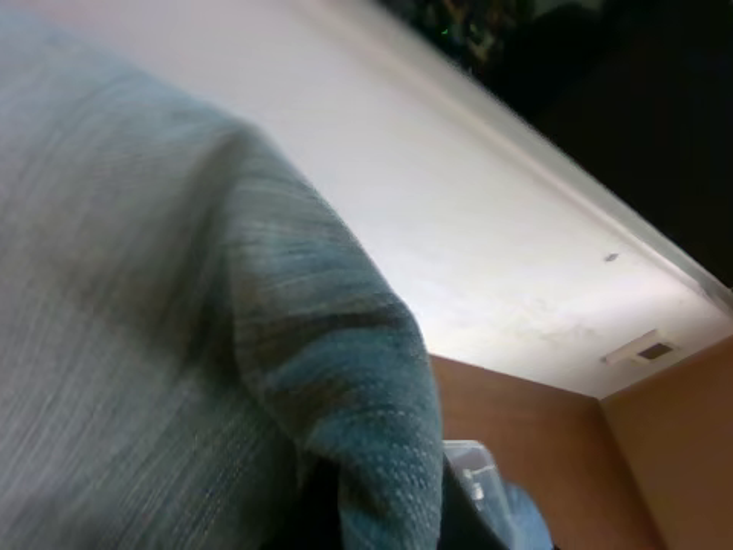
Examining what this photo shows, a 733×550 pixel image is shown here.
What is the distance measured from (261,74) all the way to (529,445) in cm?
78.0

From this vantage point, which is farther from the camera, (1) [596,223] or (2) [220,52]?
(1) [596,223]

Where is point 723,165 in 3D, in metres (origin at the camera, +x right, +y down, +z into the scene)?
(0.658, -0.202, 0.877)

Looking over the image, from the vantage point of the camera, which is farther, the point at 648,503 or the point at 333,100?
the point at 648,503

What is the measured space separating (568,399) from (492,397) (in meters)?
0.301

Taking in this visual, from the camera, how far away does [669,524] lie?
3.408ft

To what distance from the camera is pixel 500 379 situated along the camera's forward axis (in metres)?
0.961

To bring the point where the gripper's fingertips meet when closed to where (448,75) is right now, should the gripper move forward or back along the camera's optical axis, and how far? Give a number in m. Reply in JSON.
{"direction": "forward", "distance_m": 0.382}

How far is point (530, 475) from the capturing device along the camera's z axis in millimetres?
846

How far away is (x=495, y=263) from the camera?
692mm

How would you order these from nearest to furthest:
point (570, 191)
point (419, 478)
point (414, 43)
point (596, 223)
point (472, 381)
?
point (419, 478)
point (414, 43)
point (570, 191)
point (596, 223)
point (472, 381)

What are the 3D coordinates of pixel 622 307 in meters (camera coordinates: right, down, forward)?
(0.454, 0.058, 0.856)

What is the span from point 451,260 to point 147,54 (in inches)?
16.83

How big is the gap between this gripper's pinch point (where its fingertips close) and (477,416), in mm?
800

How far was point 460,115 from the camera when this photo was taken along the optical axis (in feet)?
1.624

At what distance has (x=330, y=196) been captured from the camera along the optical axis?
547 millimetres

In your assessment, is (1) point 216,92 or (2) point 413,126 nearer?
(1) point 216,92

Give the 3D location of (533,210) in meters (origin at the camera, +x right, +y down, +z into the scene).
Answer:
(0.212, -0.082, 0.617)

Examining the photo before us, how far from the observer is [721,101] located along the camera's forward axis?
0.788m

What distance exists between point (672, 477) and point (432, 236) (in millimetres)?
896

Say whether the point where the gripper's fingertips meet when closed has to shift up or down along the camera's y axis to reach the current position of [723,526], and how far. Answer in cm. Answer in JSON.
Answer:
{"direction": "down", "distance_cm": 48.2}

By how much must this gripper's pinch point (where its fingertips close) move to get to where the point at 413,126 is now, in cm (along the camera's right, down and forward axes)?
(4.3, -18.2, 39.8)

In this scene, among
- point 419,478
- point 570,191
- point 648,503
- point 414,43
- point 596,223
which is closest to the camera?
point 419,478

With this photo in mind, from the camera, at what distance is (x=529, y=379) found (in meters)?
1.036

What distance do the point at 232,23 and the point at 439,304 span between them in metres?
0.486

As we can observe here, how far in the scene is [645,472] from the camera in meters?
1.107

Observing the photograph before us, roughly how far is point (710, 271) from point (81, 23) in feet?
4.053
